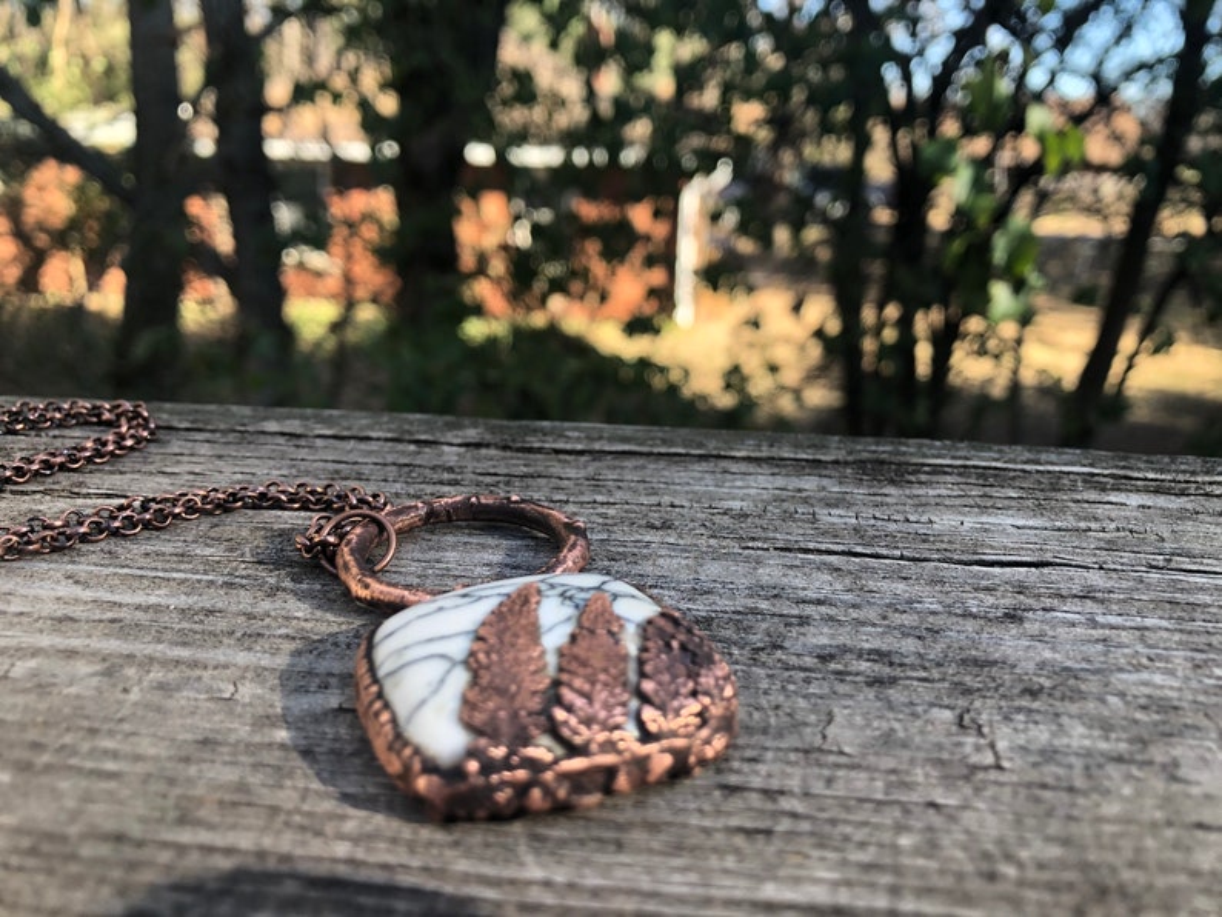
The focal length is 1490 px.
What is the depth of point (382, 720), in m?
0.13
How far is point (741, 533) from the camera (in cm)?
18.2
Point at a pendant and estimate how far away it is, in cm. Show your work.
Location: (533, 682)
Opposite edges: (357, 654), (736, 716)
Size in the image = √((736 - 357)² + (716 - 654)²) = 384 px
Actual size ≈ 3.5 cm
Depth = focal length × actual size / size in the image = 1490 × 3.5 / 384 = 13.6 cm
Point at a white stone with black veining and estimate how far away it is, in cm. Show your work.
Location: (450, 637)
Opposite edges: (382, 693), (634, 588)
Size in the image = √((634 - 382)² + (693 - 588)²) = 273 px
Actual size ≈ 2.6 cm
Depth = focal length × actual size / size in the image = 1490 × 2.6 / 273 = 14.2 cm
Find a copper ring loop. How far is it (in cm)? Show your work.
Location: (450, 511)
Opposite edges: (336, 560), (582, 523)
Size in the image = √((582 - 336)² + (560 - 523)²) = 249 px
Actual size ≈ 2.9 cm
Depth = focal length × actual size / size in the image = 1490 × 2.9 / 249 = 17.4 cm
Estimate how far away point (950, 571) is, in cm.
17.1
